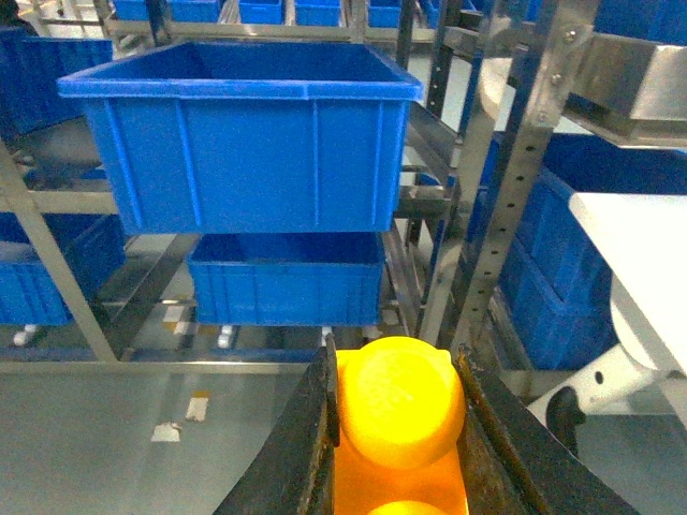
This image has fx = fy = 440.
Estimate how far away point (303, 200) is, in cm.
49.9
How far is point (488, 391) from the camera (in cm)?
8.2
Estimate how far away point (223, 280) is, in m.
0.936
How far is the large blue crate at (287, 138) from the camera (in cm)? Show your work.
Real span ≈ 32.4 cm
Edge pixels: (94, 138), (404, 138)
Span in the image = 404 − 94 = 310 px
Distance from the camera = focal length × real span ÷ span in the image = 440 × 32.4 ÷ 310 = 46.0 cm
